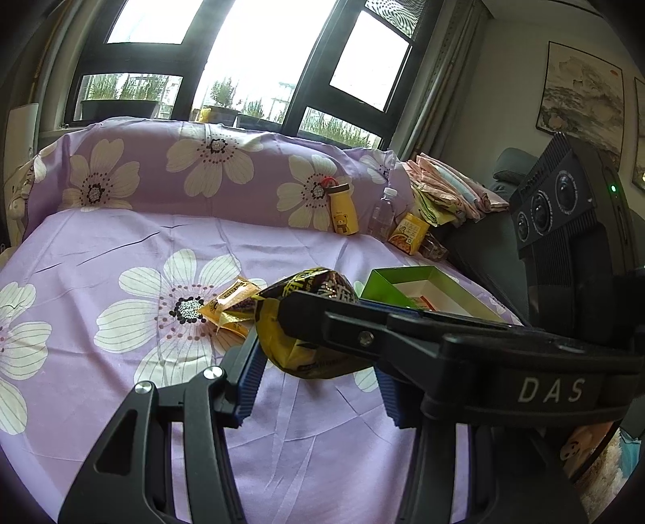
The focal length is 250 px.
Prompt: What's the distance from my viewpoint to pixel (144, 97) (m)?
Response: Approximately 0.766 m

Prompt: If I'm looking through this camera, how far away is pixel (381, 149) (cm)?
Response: Approximately 152.9 cm

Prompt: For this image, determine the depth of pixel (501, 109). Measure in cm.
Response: Approximately 103.4 cm

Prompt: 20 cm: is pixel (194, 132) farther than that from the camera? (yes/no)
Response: Yes

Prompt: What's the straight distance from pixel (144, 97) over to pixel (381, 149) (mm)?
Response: Approximately 1497 mm

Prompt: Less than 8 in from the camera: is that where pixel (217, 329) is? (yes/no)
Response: No

